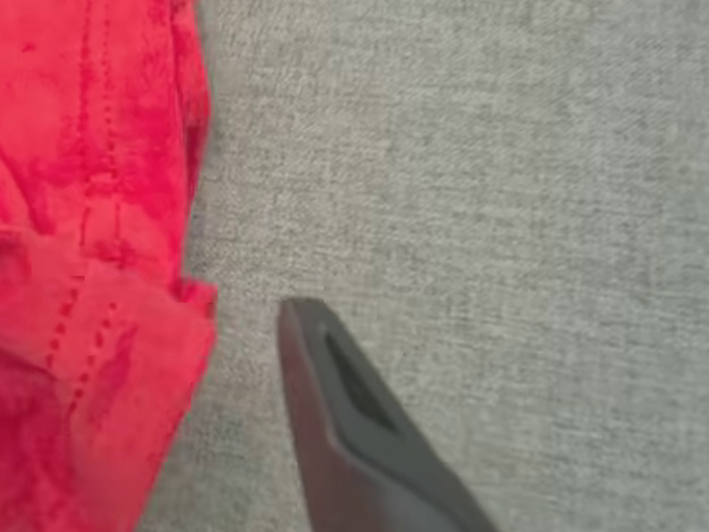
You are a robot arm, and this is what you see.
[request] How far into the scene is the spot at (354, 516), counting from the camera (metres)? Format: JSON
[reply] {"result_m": 0.083}
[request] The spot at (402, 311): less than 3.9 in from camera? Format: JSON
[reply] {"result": false}
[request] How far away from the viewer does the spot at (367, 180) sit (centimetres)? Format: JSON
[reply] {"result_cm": 14.6}
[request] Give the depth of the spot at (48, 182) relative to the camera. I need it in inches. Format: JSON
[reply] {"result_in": 5.1}
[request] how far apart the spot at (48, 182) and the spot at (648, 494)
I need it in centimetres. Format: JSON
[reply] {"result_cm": 10.0}
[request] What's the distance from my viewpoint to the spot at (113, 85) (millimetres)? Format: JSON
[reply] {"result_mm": 134}
